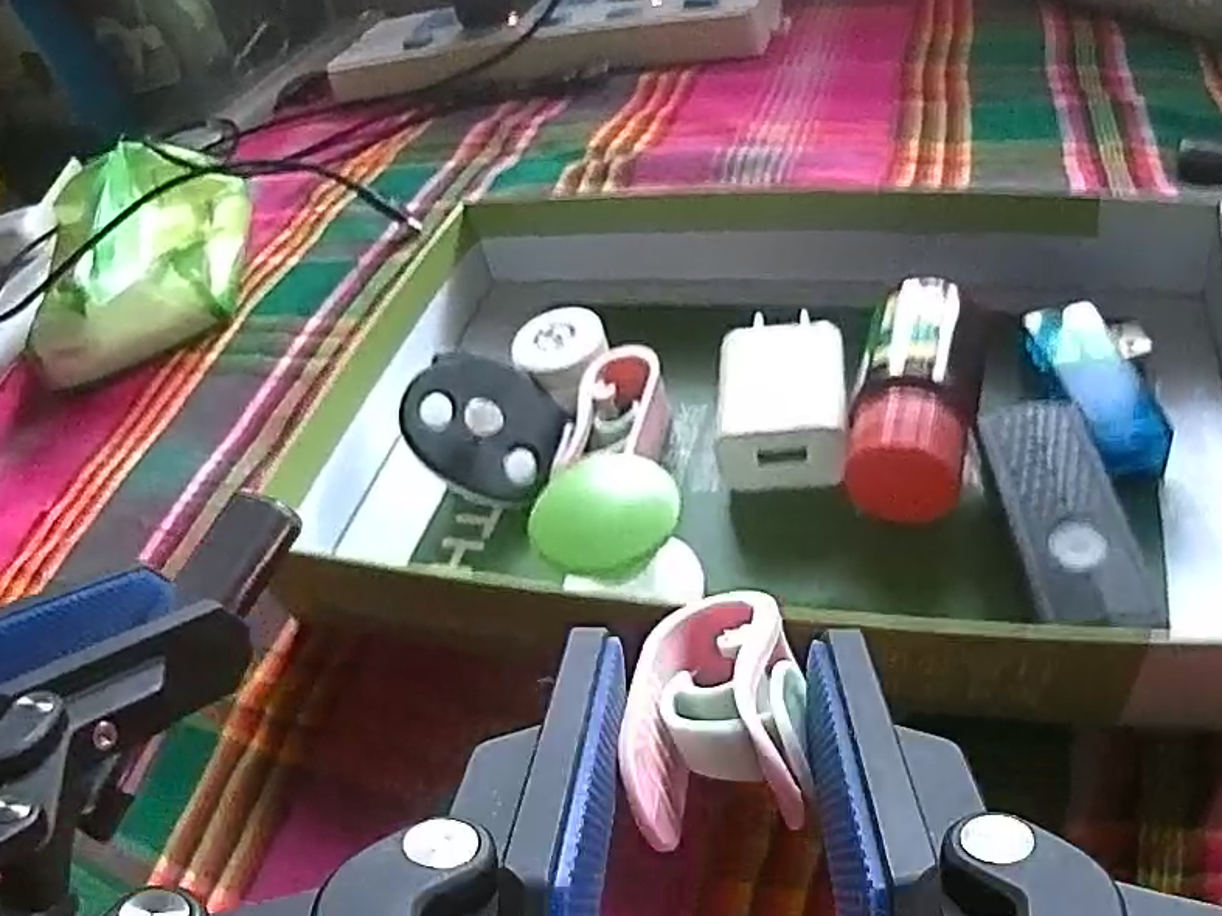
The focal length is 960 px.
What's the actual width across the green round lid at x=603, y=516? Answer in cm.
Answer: 3.2 cm
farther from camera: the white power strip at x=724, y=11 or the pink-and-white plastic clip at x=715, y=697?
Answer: The white power strip
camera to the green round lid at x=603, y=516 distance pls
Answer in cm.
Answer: 19.9 cm
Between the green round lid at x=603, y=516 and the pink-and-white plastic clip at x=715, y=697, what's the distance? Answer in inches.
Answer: 3.2 in
